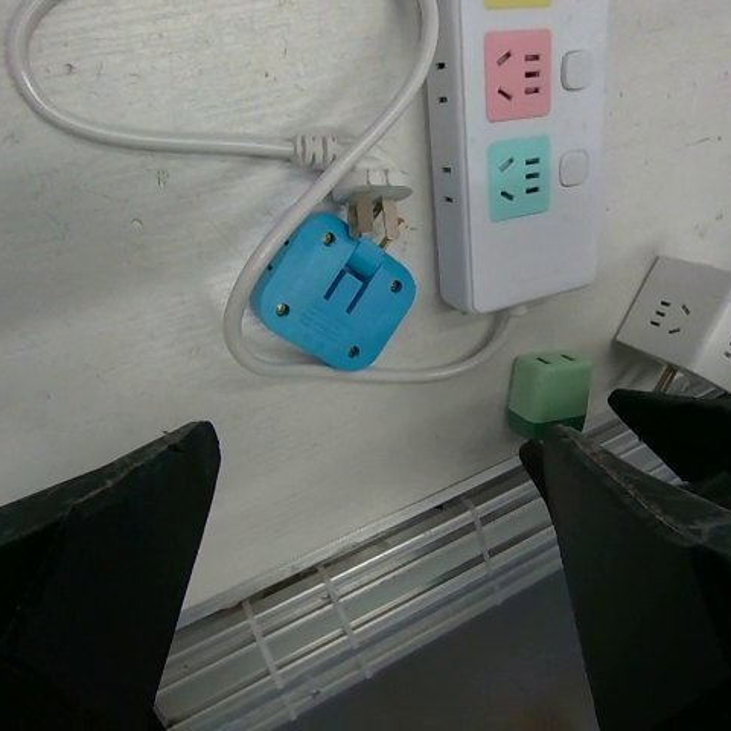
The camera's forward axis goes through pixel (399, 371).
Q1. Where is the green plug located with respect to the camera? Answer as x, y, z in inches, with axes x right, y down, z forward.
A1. (3.3, 0.2, 12.9)

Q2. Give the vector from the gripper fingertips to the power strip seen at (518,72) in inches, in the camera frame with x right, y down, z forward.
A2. (2.2, -5.6, 3.9)

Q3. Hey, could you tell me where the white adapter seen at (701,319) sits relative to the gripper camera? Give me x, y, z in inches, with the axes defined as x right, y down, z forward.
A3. (6.6, -1.1, 12.9)

